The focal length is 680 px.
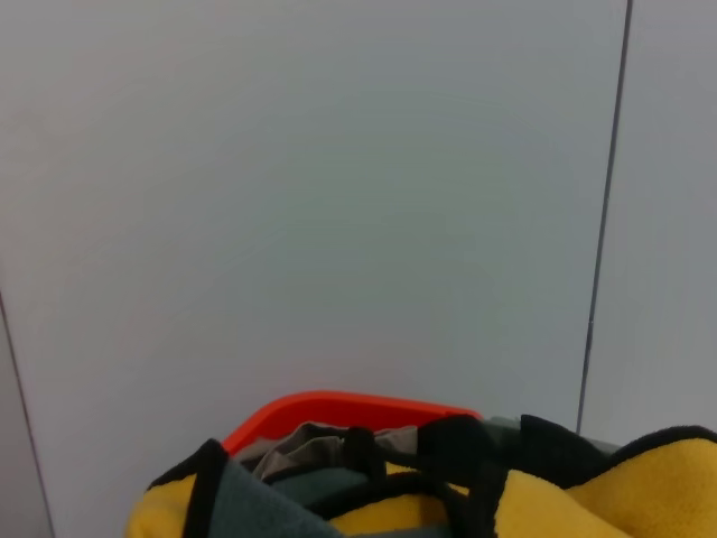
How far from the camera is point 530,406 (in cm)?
54.5

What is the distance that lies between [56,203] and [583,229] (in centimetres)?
36.6

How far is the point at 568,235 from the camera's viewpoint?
49.7 cm

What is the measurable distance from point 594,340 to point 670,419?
0.106m

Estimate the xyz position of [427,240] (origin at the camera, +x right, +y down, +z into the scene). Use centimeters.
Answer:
(5.5, -2.3, 48.8)

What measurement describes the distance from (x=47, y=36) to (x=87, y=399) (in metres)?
0.256

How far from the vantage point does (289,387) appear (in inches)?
20.50

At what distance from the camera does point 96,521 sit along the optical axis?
0.550 metres

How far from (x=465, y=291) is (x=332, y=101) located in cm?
17.0

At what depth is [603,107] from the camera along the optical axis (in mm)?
466

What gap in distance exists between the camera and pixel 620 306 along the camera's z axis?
52.3cm

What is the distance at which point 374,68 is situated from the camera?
44.4cm

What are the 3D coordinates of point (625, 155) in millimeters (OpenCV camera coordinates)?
(191, -81, 480)

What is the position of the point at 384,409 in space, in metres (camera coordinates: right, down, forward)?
(0.024, 0.098, 0.484)

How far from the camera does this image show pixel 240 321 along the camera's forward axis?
0.498 metres

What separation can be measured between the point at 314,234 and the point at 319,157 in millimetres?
55

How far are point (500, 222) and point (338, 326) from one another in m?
0.140

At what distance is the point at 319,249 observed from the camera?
0.483 meters
